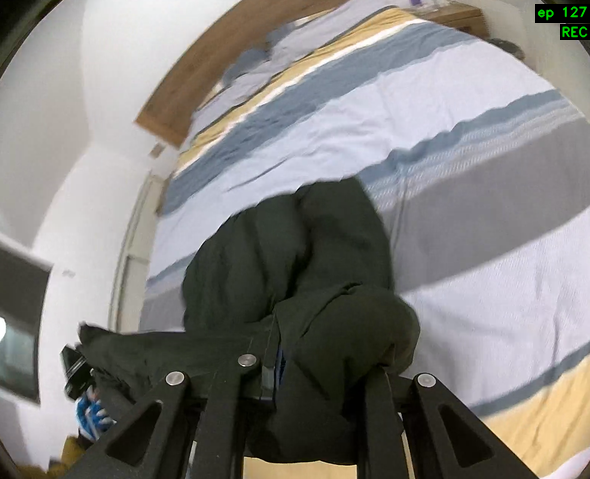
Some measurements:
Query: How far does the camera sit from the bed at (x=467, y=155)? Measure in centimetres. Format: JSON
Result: {"value_cm": 29.0}
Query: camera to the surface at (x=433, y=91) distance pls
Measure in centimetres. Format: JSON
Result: {"value_cm": 37.8}
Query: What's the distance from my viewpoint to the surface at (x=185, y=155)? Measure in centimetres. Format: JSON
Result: {"value_cm": 128.3}
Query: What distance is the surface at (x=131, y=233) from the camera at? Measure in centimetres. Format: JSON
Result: {"value_cm": 151.8}
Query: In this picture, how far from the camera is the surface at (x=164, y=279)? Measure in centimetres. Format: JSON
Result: {"value_cm": 80.8}
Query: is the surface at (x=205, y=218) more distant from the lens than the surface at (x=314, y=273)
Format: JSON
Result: {"value": true}
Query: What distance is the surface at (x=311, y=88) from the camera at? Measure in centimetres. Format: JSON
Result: {"value_cm": 69.3}
